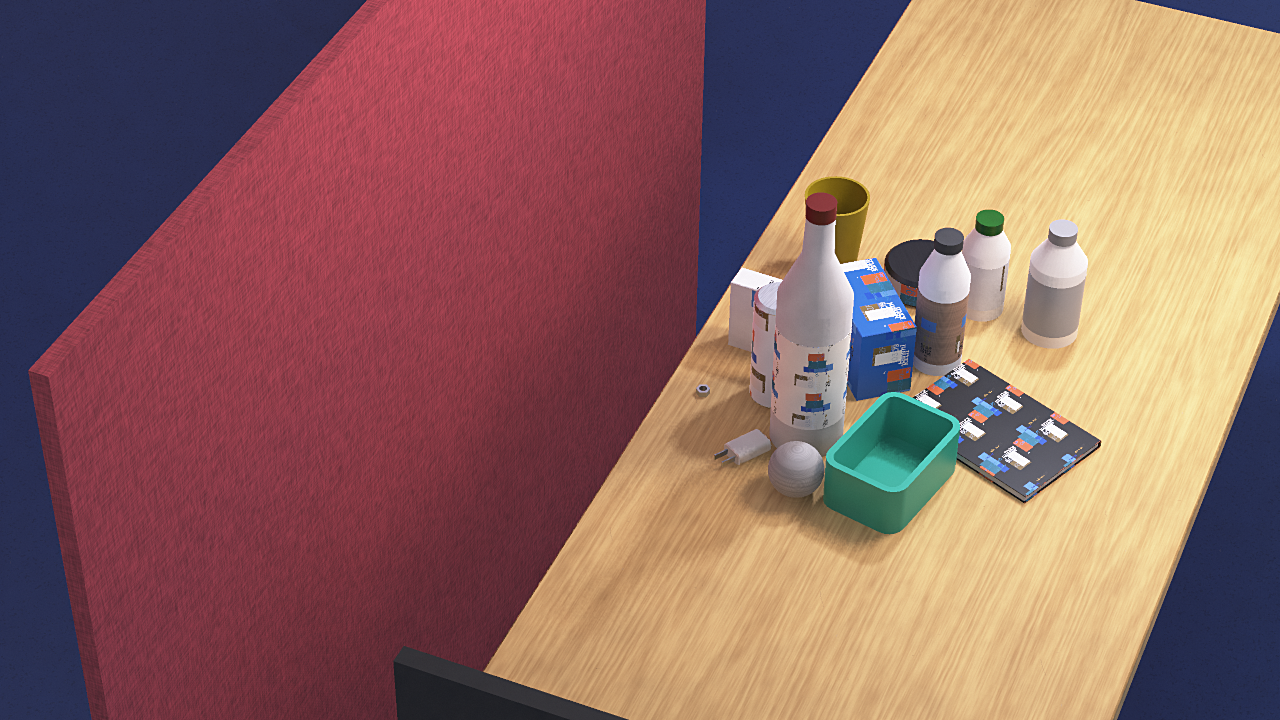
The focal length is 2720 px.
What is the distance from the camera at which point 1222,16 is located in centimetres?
498.4

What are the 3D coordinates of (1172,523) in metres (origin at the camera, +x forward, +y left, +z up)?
(2.708, -0.531, -0.163)

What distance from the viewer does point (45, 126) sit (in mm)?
4690

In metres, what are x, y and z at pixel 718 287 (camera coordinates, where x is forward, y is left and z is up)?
(4.375, -0.126, 0.117)

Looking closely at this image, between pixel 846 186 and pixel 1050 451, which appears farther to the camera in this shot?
pixel 846 186

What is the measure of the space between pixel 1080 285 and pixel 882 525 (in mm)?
375

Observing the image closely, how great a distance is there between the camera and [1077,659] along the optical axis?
101.06 inches

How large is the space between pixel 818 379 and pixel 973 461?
0.190 m

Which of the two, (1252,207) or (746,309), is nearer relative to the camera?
(746,309)

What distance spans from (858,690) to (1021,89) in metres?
1.006

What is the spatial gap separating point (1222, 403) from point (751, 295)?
19.91 inches

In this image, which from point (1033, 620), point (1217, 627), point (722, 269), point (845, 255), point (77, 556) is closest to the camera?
point (77, 556)

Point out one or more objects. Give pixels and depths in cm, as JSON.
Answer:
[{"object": "book", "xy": [1007, 431], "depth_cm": 279.4}, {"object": "ball", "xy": [796, 469], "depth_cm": 269.2}]

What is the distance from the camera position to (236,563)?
108.70 inches

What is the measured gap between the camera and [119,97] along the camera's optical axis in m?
4.757

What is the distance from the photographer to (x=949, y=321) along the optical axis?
9.269 feet

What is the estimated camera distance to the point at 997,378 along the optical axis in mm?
2857

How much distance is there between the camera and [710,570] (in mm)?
2652
